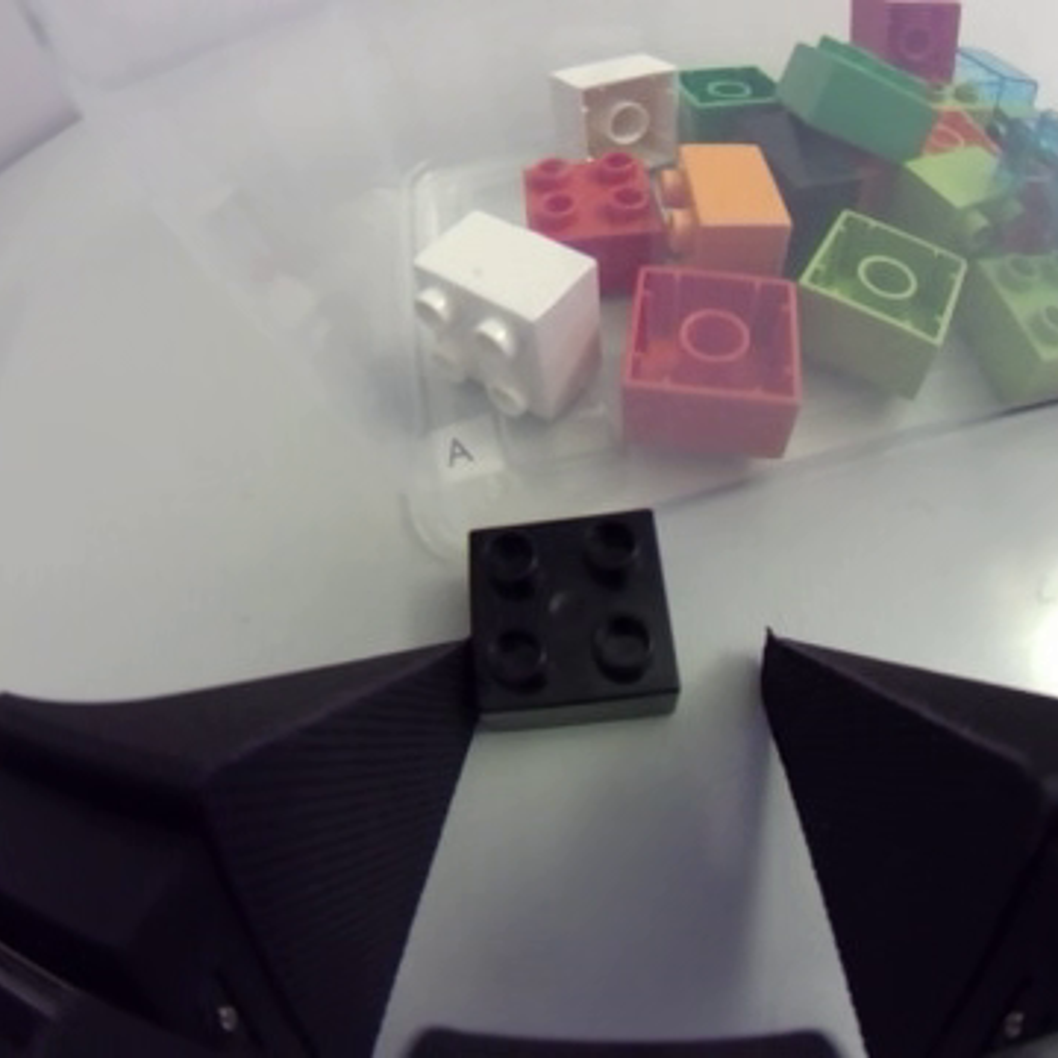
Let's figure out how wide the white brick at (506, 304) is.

0.039 m.

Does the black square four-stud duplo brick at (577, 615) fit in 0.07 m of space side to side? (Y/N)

Y.

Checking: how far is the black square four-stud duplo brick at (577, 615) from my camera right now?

0.103 m.

